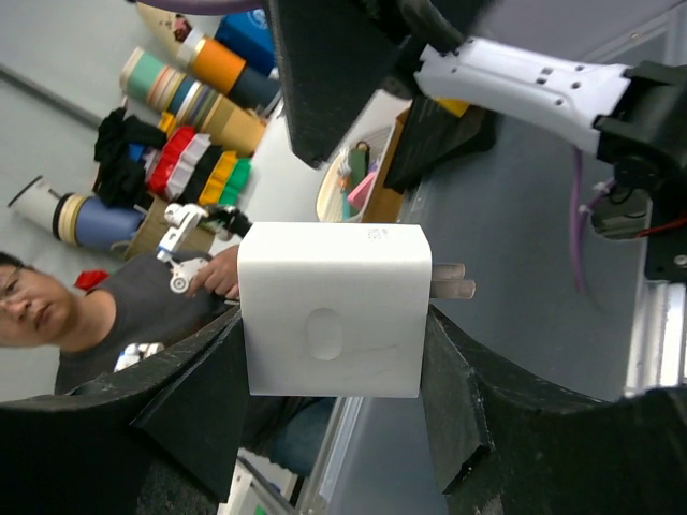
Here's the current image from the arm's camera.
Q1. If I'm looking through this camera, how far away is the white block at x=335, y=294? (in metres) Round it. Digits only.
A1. 0.12

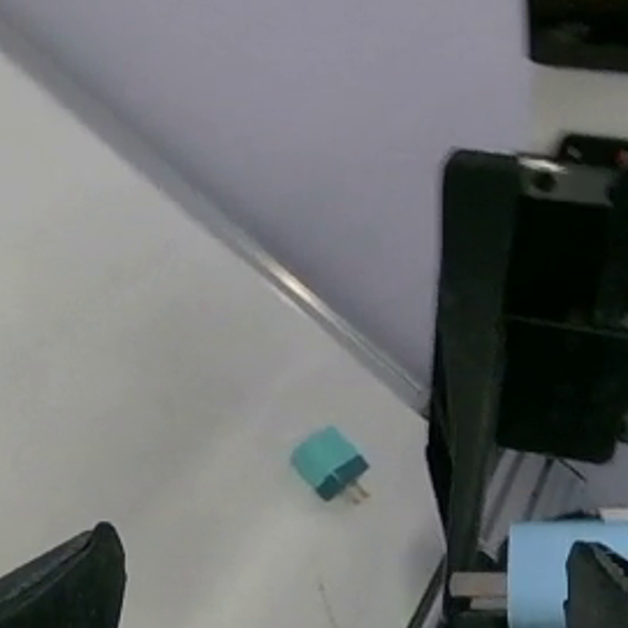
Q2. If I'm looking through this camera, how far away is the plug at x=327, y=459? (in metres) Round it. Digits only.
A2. 0.67

